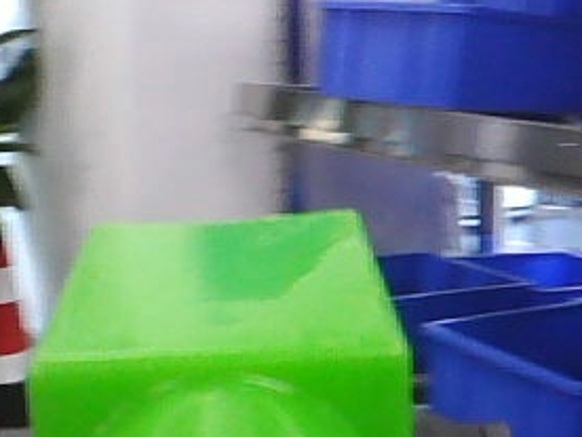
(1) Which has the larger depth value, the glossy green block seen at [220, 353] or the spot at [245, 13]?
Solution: It would be the spot at [245, 13].
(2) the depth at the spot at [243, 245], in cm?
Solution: Somewhere near 11.0 centimeters.
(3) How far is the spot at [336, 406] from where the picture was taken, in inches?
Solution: That's 3.4 inches.
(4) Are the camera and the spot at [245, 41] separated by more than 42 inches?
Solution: Yes
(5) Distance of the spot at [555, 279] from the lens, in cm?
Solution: I'd estimate 236.4 centimeters.
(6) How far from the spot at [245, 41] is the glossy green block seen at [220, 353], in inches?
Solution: approx 92.1 inches
